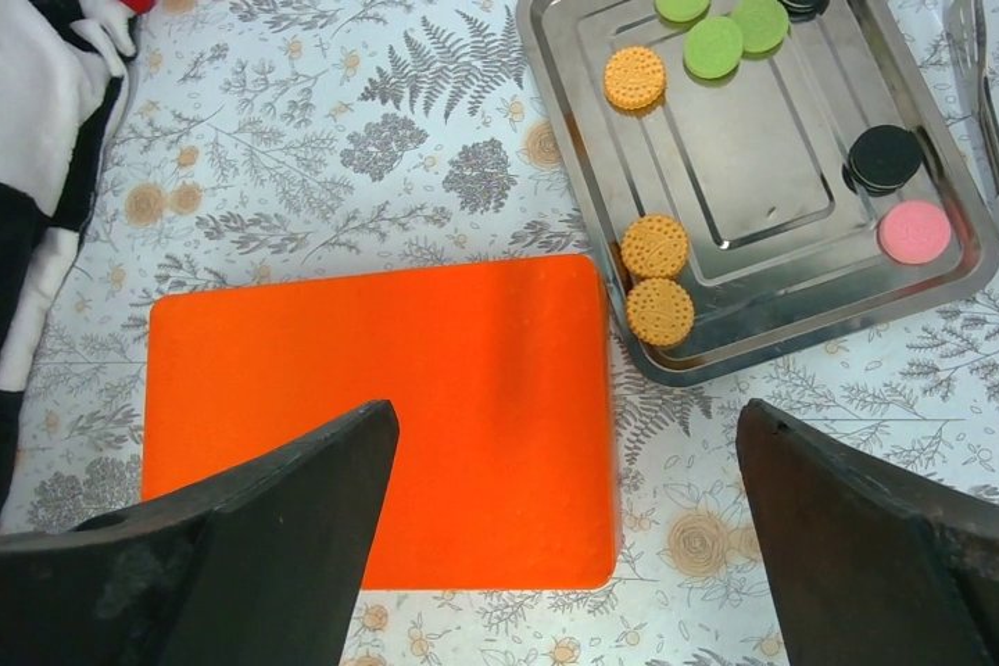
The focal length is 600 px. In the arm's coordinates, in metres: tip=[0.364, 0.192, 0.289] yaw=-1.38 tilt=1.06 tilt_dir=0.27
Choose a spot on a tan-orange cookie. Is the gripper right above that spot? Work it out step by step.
Tan-orange cookie: pixel (661, 311)
Spot straight below the gripper: (630, 436)
Gap right in the image ≈ 0.025 m
Gap up in the image ≈ 0.085 m
Image right, in the arm's axes = (cos(yaw), sin(yaw)) = (cos(-1.38), sin(-1.38)) = (0.190, -0.982)
Image up, in the arm's axes = (-sin(yaw), cos(yaw)) = (0.982, 0.190)
Move = gap right × image right + gap up × image up = 0.025 × (0.190, -0.982) + 0.085 × (0.982, 0.190) = (0.088, -0.008) m
Goal = tip + move = (0.364, 0.192) + (0.088, -0.008) = (0.452, 0.184) m
Distance to move = √(0.088² + (-0.008)²) = 0.088 m
Lined up (within 0.02 m)? 0.088 ≥ 0.02, so no
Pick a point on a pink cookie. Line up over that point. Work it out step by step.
Pink cookie: pixel (913, 228)
Spot straight below the gripper: (630, 436)
Gap right in the image ≈ 0.199 m
Gap up in the image ≈ 0.139 m
Image right, in the arm's axes = (cos(yaw), sin(yaw)) = (cos(-1.38), sin(-1.38)) = (0.190, -0.982)
Image up, in the arm's axes = (-sin(yaw), cos(yaw)) = (0.982, 0.190)
Move = gap right × image right + gap up × image up = 0.199 × (0.190, -0.982) + 0.139 × (0.982, 0.190) = (0.174, -0.169) m
Goal = tip + move = (0.364, 0.192) + (0.174, -0.169) = (0.538, 0.023) m
Distance to move = √(0.174² + (-0.169)²) = 0.243 m
Lined up before the move (within 0.02 m)? 0.243 ≥ 0.02, so no
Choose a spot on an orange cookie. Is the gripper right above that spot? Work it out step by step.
Orange cookie: pixel (656, 236)
Spot straight below the gripper: (630, 436)
Gap right in the image ≈ 0.024 m
Gap up in the image ≈ 0.141 m
Image right, in the arm's axes = (cos(yaw), sin(yaw)) = (cos(-1.38), sin(-1.38)) = (0.190, -0.982)
Image up, in the arm's axes = (-sin(yaw), cos(yaw)) = (0.982, 0.190)
Move = gap right × image right + gap up × image up = 0.024 × (0.190, -0.982) + 0.141 × (0.982, 0.190) = (0.143, 0.003) m
Goal = tip + move = (0.364, 0.192) + (0.143, 0.003) = (0.507, 0.195) m
Distance to move = √(0.143² + 0.003²) = 0.143 m
Lined up (within 0.02 m)? 0.143 ≥ 0.02, so no
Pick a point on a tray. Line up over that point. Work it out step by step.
Tray: pixel (730, 158)
Spot straight below the gripper: (630, 436)
Gap right in the image ≈ 0.080 m
Gap up in the image ≈ 0.203 m
Image right, in the arm's axes = (cos(yaw), sin(yaw)) = (cos(-1.38), sin(-1.38)) = (0.190, -0.982)
Image up, in the arm's axes = (-sin(yaw), cos(yaw)) = (0.982, 0.190)
Move = gap right × image right + gap up × image up = 0.080 × (0.190, -0.982) + 0.203 × (0.982, 0.190) = (0.215, -0.040) m
Goal = tip + move = (0.364, 0.192) + (0.215, -0.040) = (0.579, 0.152) m
Distance to move = √(0.215² + (-0.040)²) = 0.219 m
Lined up before the move (within 0.02 m)? 0.219 ≥ 0.02, so no
